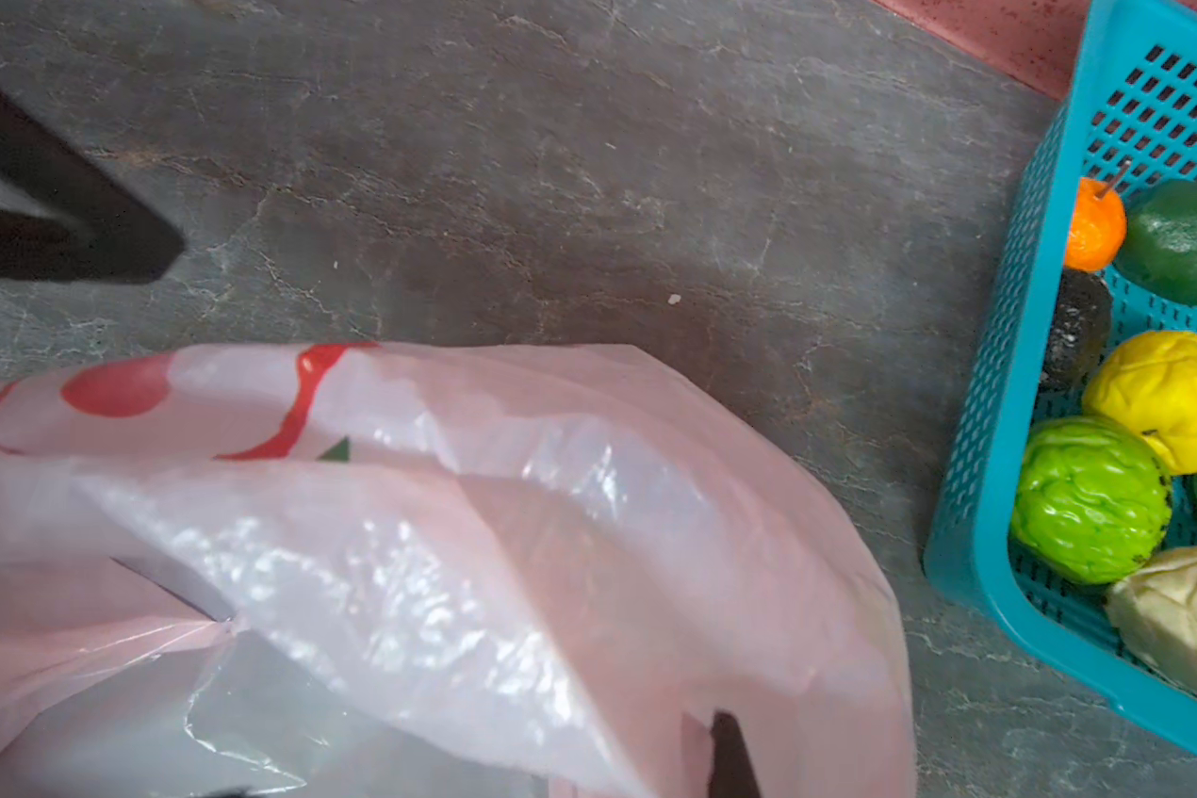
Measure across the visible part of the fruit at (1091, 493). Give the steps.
True size ≈ 6.7 cm
Endpoints: (1039, 558), (1136, 438)
Size in the image = sqrt((1136 - 1039)^2 + (558 - 438)^2) = 154 px
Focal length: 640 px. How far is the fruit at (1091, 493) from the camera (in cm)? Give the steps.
Depth = focal length * true size / size in the image = 640 * 6.7 / 154 = 27.8 cm
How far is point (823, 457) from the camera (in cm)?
33.6
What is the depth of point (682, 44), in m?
0.411
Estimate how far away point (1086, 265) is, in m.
0.380
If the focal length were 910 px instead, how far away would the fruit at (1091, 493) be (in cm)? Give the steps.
Depth = focal length * true size / size in the image = 910 * 6.7 / 154 = 39.6 cm
